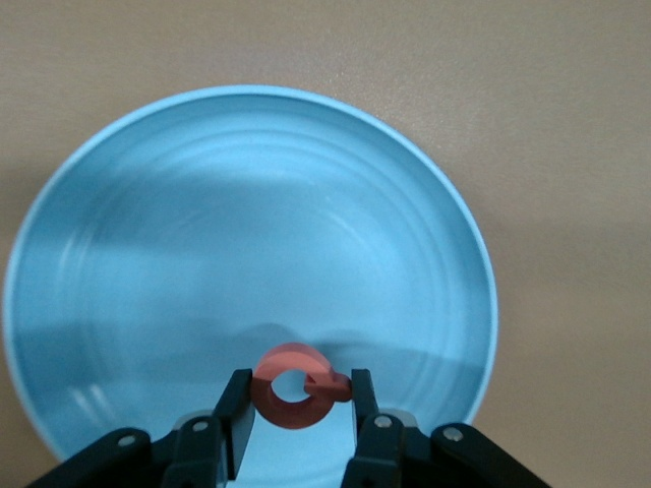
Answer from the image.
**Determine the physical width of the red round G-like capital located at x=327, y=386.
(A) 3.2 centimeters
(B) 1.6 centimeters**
A

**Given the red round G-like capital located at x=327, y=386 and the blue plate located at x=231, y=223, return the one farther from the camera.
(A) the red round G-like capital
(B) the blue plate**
B

